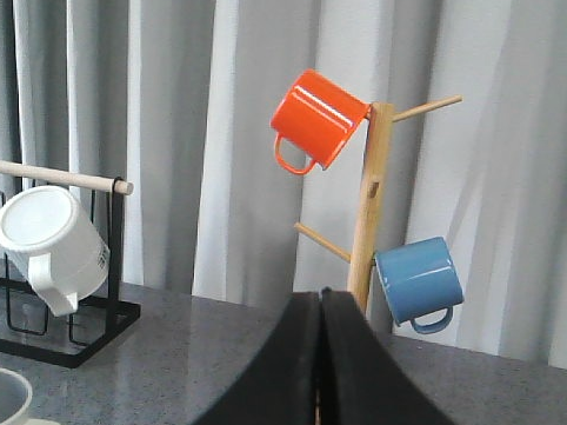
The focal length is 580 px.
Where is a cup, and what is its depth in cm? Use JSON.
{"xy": [418, 271], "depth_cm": 53.1}
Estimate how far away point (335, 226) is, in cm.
71.6
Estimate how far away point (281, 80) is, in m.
0.715
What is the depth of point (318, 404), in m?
0.097
